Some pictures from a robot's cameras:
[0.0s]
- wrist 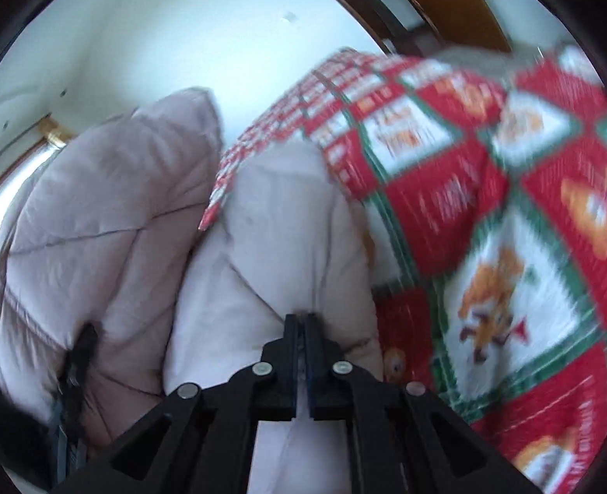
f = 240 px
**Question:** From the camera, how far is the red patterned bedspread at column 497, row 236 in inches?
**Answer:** 3.9 inches

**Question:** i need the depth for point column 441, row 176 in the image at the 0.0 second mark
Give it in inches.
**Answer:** 5.8 inches

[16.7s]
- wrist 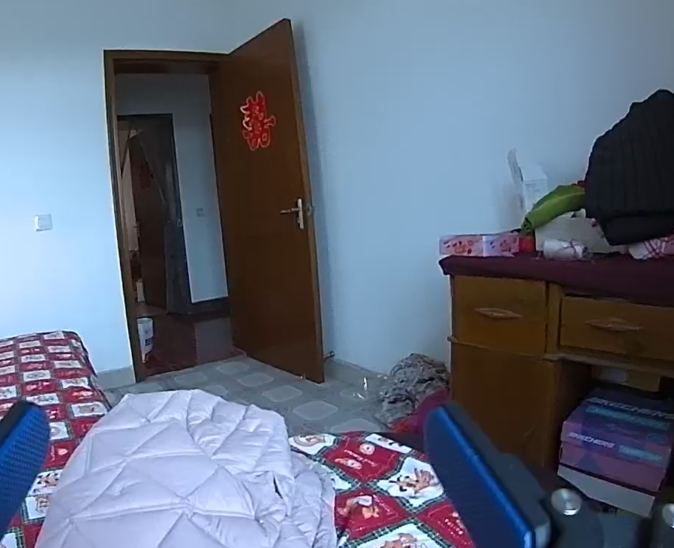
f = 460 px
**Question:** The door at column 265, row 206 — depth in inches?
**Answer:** 98.3 inches

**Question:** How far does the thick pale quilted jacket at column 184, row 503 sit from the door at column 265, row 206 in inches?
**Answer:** 86.8 inches

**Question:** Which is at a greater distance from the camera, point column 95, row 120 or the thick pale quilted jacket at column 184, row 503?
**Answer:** Point column 95, row 120

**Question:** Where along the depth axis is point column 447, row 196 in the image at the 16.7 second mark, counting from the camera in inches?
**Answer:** 68.6 inches

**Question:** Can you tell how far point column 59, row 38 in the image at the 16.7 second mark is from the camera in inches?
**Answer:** 72.1 inches

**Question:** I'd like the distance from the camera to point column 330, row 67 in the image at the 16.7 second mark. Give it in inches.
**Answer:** 82.1 inches

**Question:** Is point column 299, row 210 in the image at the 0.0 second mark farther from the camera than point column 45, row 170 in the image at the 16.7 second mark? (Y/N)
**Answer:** N

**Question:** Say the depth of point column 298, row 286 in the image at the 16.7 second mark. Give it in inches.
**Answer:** 93.9 inches

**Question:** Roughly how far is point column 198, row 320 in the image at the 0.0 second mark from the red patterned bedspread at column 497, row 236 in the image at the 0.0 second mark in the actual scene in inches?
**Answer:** 6.9 inches

